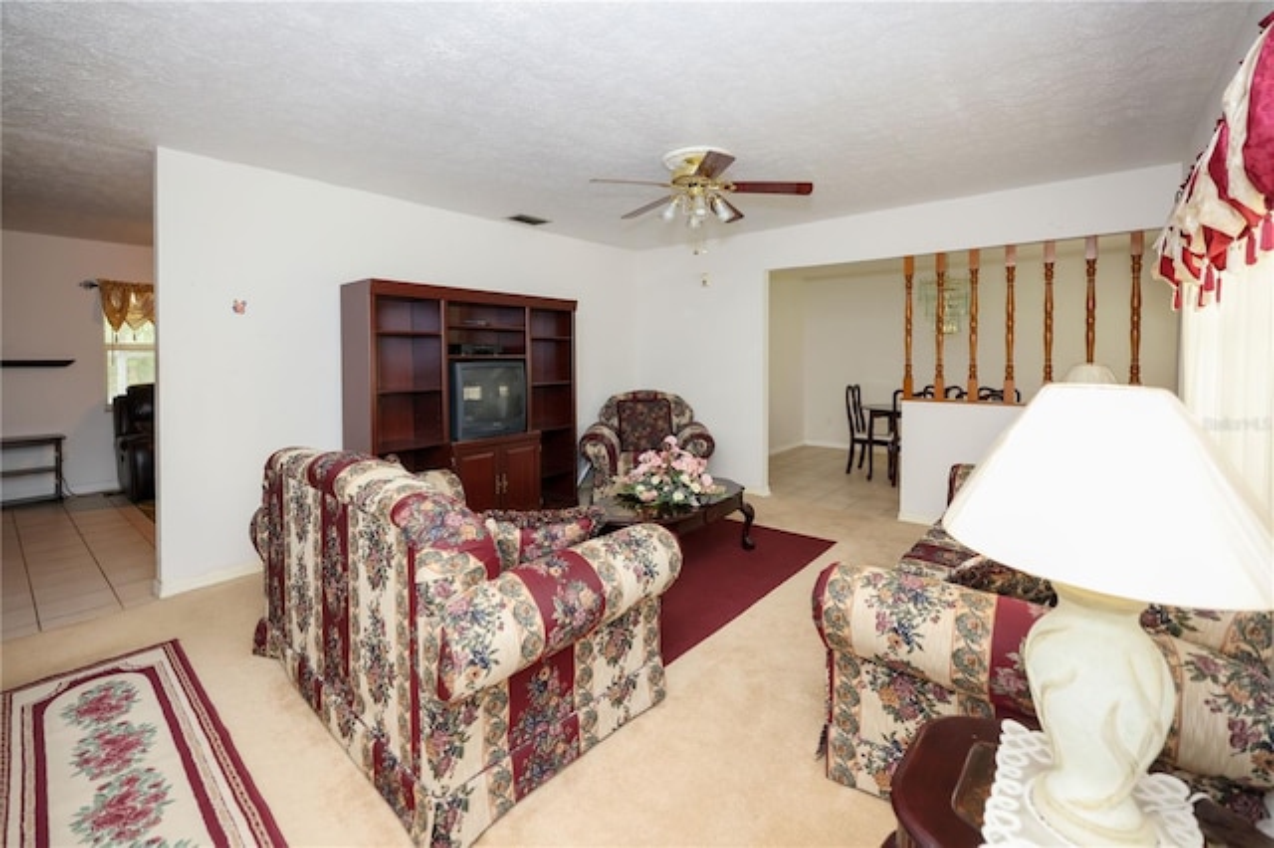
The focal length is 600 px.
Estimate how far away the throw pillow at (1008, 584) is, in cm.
174.3
